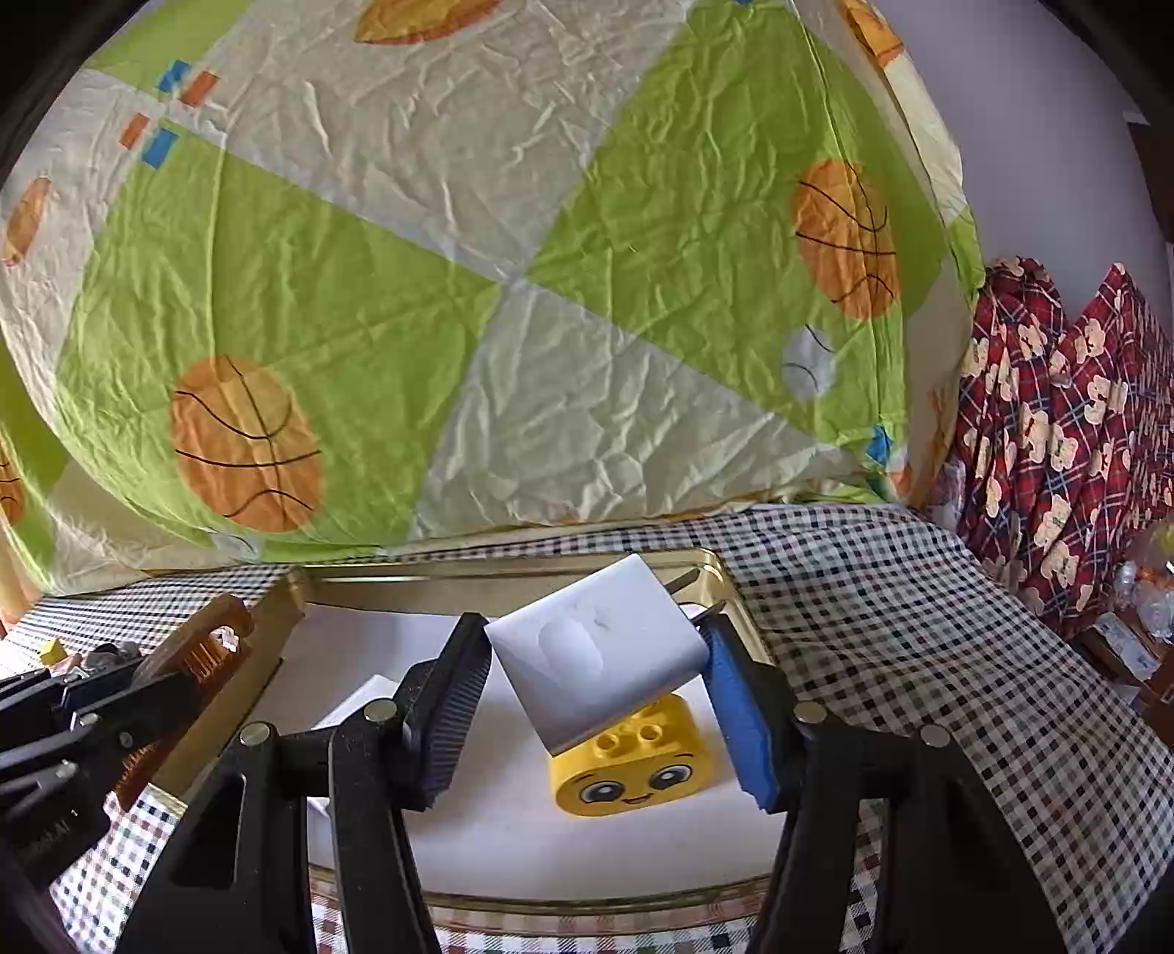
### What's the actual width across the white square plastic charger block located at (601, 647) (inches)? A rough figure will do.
About 2 inches.

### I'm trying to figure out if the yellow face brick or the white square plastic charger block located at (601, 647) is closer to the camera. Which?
The white square plastic charger block.

